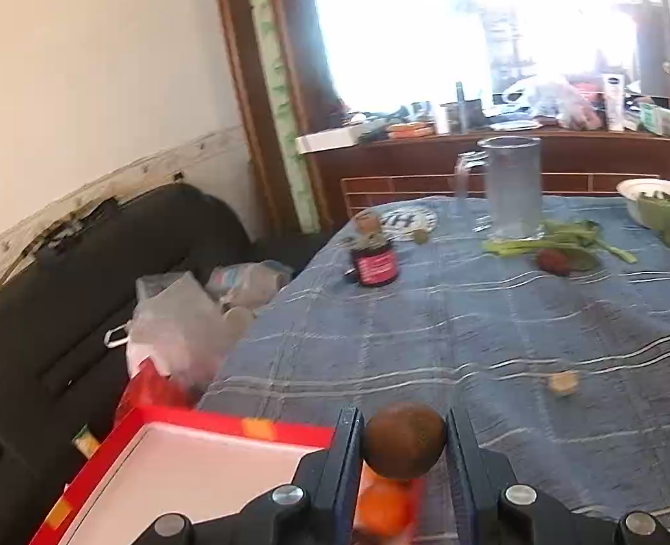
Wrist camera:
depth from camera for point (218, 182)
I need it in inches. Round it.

63 inches

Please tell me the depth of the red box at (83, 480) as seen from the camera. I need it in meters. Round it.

0.24 meters

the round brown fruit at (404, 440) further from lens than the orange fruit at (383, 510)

no

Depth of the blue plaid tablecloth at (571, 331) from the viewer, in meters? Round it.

0.32 meters

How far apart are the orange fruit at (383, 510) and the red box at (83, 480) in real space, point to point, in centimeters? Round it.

24 centimeters

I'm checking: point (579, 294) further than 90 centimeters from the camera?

no

